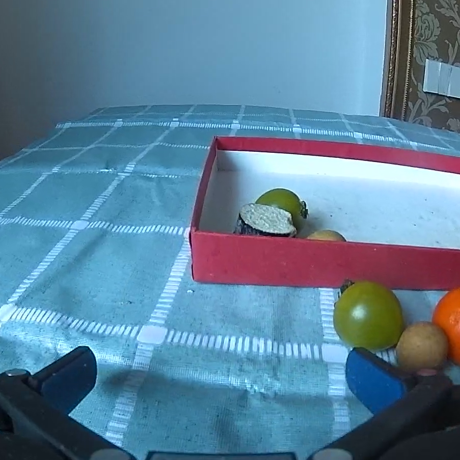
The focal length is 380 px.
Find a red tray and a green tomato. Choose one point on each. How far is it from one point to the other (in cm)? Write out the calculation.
Red tray: at (385, 269), depth ≈ 19.9 cm
Green tomato: at (280, 203), depth ≈ 23.6 cm
Difference across the image ≈ 6.8 cm
Depth difference = 23.6 - 19.9 = 3.7 cm
Distance = √(difference across the image² + depth difference²) = √(6.8² + 3.7²) = 7.7 cm
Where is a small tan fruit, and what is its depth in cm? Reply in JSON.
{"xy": [327, 236], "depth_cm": 20.7}
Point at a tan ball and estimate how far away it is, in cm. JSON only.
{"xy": [421, 345], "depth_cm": 14.8}
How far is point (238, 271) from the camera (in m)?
0.21
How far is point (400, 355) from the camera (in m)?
0.16
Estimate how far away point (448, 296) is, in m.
0.17
